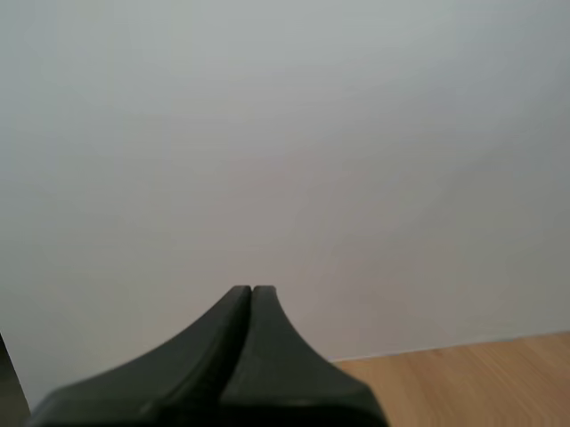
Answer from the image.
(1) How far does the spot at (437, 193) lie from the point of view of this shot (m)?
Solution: The camera depth at the spot at (437, 193) is 0.492 m.
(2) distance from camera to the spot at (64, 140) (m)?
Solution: The spot at (64, 140) is at a depth of 0.460 m.
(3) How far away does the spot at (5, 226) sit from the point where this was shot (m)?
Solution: The spot at (5, 226) is at a depth of 0.487 m.
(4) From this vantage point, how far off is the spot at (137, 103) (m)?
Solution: In this image, the depth of the spot at (137, 103) is roughly 0.452 m.
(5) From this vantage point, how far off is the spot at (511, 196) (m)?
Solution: The spot at (511, 196) lies at roughly 0.495 m from the camera.
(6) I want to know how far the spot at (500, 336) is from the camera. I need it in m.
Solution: The estimated depth of the spot at (500, 336) from the camera is 0.540 m.
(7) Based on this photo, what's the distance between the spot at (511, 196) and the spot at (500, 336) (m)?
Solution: The Euclidean distance from the spot at (511, 196) to the spot at (500, 336) measures 0.224 m.
